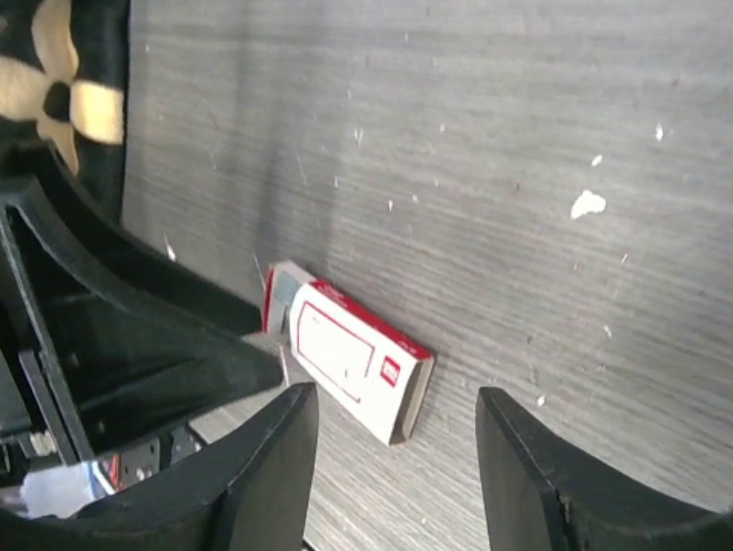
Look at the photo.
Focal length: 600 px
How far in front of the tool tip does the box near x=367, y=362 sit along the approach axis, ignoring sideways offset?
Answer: That'd be 2 inches.
